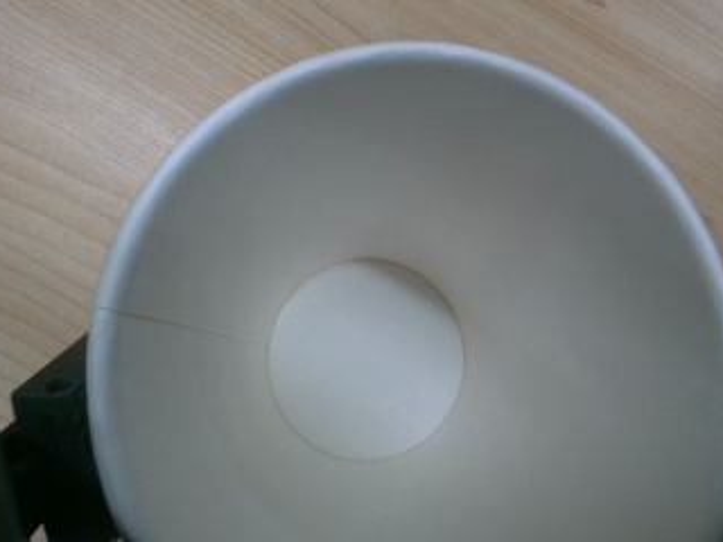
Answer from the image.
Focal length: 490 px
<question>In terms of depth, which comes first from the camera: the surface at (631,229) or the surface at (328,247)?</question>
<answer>Looks like the surface at (631,229).</answer>
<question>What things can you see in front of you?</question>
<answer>paper cup, wooden surface, dark gripper part</answer>
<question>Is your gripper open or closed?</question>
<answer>I can't tell, because only a dark part at the left edge is visible and the rest is out of view.</answer>
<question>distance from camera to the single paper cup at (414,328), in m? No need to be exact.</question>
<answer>Its depth is about 0.13 m.</answer>
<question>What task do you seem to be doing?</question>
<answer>handling a paper cup</answer>
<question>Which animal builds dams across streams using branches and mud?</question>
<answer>a beaver</answer>
